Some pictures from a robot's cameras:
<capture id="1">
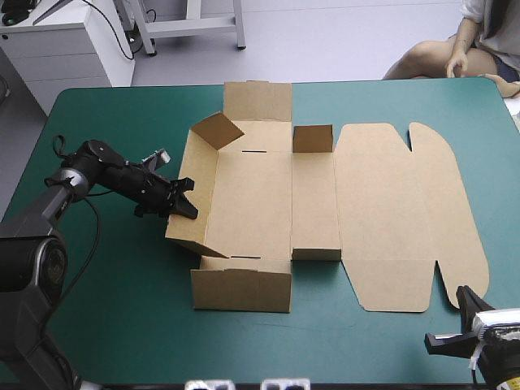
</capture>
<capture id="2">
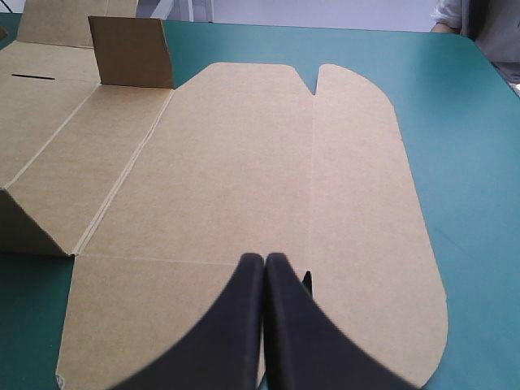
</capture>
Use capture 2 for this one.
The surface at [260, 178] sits 39.6 cm from the camera.
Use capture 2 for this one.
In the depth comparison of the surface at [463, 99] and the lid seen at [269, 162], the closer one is the lid seen at [269, 162].
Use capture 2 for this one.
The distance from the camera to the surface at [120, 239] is 32.8 cm.
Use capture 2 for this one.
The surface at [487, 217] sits 36.3 cm from the camera.
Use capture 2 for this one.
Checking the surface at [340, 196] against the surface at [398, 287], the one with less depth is the surface at [398, 287].
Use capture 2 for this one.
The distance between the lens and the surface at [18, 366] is 25.0 cm.
